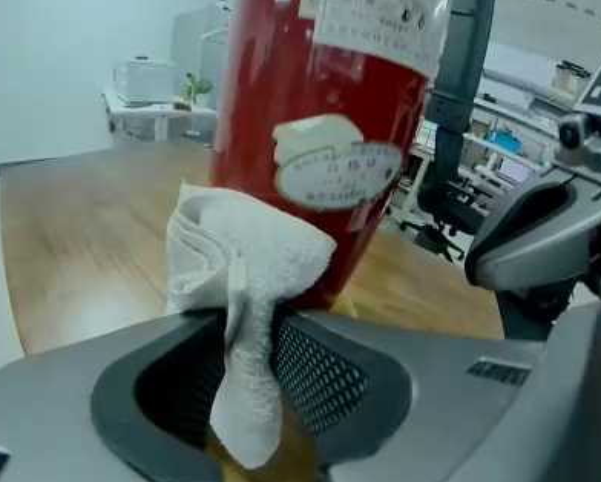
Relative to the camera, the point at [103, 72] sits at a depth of 1.16 m.
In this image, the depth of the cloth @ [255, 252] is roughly 0.10 m.
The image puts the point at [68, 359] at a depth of 0.05 m.
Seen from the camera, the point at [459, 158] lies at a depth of 1.83 m.
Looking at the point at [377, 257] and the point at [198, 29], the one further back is the point at [198, 29].
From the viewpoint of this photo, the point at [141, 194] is 0.38 m away.
